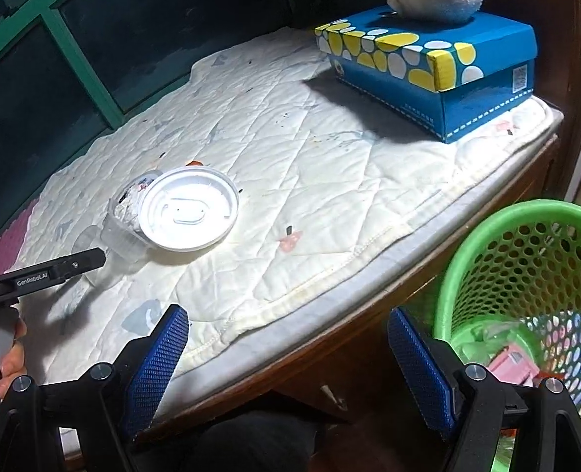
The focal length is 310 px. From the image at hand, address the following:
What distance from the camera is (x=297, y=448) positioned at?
0.33m

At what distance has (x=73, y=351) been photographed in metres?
0.24

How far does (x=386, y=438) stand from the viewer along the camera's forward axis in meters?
0.56

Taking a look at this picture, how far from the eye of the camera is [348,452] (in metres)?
0.56

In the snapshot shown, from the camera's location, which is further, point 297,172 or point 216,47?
point 216,47

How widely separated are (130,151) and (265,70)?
0.985ft

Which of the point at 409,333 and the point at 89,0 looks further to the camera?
the point at 89,0

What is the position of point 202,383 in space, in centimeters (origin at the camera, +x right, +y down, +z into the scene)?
(-6.2, 10.4, 19.0)

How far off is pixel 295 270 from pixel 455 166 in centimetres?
15.4

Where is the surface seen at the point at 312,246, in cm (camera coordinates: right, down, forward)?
(1.6, 0.8, 22.3)

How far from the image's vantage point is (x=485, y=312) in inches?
14.66

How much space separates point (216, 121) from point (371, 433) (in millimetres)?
707

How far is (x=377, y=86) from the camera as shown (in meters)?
0.29

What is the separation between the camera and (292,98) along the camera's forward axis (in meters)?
0.39

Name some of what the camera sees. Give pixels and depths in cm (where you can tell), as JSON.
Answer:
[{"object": "pink packet", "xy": [513, 363], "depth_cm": 30.3}, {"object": "white lid", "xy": [187, 214], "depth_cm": 27.2}, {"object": "blue tissue box", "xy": [430, 56], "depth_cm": 17.7}, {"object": "green basket", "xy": [549, 304]}]

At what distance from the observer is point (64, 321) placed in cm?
27.5

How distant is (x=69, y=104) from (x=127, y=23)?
26.3cm

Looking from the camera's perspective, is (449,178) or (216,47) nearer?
(449,178)
